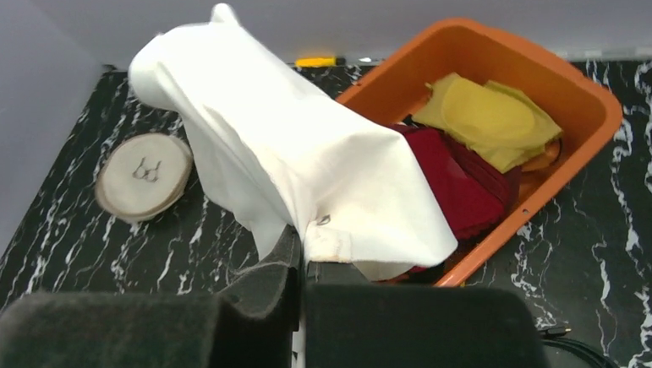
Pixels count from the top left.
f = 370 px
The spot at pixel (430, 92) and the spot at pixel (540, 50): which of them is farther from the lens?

The spot at pixel (430, 92).

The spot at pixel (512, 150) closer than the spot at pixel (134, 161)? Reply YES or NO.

YES.

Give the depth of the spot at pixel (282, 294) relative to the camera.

7.6 cm.

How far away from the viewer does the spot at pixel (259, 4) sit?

64.1 cm.

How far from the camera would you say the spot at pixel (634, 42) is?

56.8 cm.

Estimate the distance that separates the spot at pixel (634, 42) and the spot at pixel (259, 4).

61.2 cm.

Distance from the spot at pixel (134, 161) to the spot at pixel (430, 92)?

52.4 cm.

